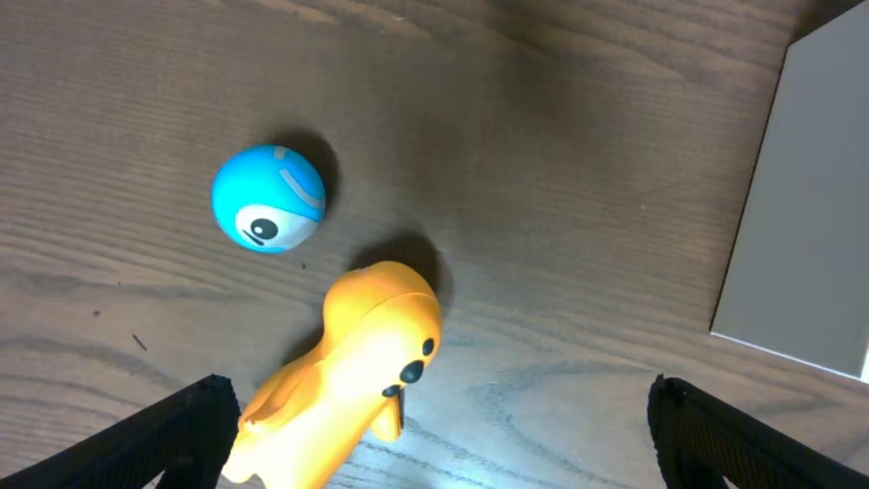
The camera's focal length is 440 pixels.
- To slide the blue ball toy at (266, 190) to the horizontal centre of the photo, which way should it move, right or left?
= right
- Cropping slivers off the image's lower edge, which object is lost sooner, the yellow duck-like toy at (330, 398) or the blue ball toy at (266, 190)?
= the yellow duck-like toy
